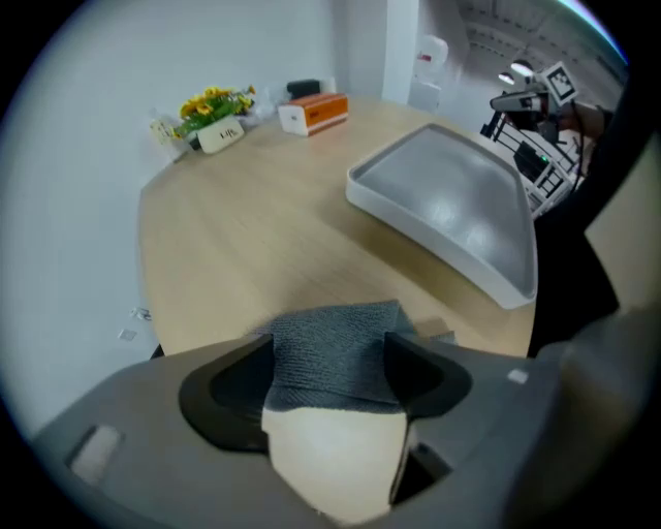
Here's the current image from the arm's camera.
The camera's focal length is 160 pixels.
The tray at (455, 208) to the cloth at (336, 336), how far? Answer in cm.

20.6 cm.

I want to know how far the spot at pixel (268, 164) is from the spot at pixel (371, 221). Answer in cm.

21.8 cm.

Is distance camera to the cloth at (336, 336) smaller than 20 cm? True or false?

True.

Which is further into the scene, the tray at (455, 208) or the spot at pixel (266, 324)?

The tray at (455, 208).

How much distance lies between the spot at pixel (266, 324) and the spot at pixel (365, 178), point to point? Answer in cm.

20.0 cm.

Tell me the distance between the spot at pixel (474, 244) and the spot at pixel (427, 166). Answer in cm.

14.7 cm.

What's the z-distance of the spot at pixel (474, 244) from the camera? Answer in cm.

13.8 cm.

